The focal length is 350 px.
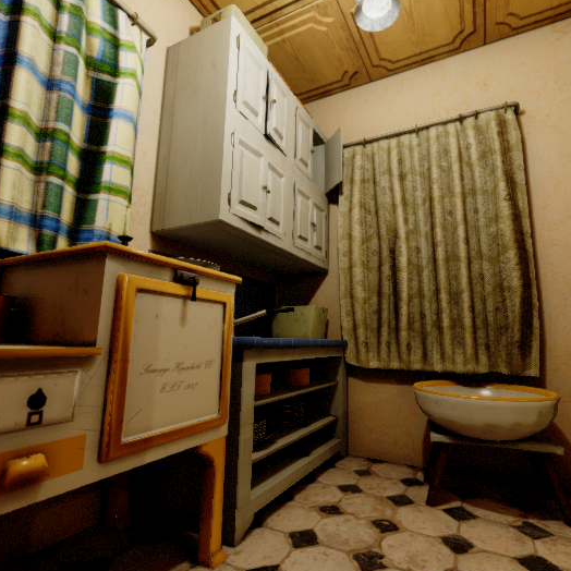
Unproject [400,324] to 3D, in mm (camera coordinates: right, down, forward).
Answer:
(777, 257, 2311)

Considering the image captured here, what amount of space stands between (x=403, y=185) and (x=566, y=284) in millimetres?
1177

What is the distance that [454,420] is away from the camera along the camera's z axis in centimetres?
164

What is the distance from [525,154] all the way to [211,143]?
2.00 metres

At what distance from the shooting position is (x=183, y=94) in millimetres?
1919

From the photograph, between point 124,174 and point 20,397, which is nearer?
point 20,397

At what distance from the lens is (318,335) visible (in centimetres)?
250

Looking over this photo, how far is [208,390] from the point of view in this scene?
1.28 meters

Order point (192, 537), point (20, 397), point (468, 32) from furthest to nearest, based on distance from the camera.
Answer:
1. point (468, 32)
2. point (192, 537)
3. point (20, 397)

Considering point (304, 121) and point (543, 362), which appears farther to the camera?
point (304, 121)

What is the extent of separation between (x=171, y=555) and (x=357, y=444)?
1488mm

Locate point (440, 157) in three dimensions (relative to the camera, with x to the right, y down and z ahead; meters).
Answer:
(1.09, -0.90, 2.38)

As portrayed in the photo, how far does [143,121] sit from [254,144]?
598mm

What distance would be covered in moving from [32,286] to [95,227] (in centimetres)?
43

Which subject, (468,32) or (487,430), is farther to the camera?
(468,32)

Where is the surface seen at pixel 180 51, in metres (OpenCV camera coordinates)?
(-0.59, -1.33, 1.99)

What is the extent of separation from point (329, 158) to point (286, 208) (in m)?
0.84

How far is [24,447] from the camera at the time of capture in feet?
2.60

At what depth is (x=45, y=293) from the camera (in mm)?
1105

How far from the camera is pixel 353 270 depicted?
2.56 m

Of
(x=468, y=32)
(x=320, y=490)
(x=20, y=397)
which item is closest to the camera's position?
(x=20, y=397)

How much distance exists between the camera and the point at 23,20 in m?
1.34

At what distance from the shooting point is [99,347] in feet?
3.12
